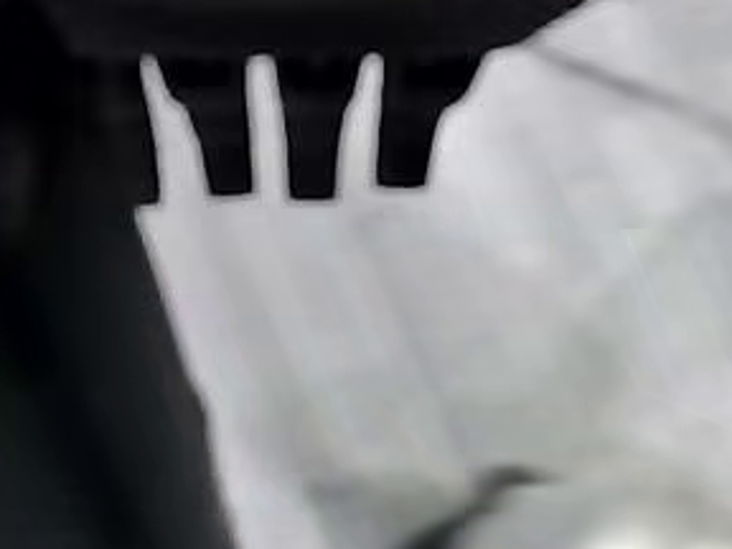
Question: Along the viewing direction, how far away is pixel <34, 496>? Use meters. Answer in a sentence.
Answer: The camera sees pixel <34, 496> at a depth of 0.076 meters.

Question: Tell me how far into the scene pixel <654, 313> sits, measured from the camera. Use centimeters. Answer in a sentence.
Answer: The distance between the lens and pixel <654, 313> is 64.5 centimeters.

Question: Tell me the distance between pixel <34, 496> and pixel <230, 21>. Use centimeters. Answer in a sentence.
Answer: A straight line from pixel <34, 496> to pixel <230, 21> would be 5.1 centimeters long.

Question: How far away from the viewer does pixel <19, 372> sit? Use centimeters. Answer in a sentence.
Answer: Along the camera's viewing axis, pixel <19, 372> is 6.7 centimeters out.

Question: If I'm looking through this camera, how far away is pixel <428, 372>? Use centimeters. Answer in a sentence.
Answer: Pixel <428, 372> lies at roughly 65.2 centimeters from the camera.

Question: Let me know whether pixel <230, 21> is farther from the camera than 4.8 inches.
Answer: No

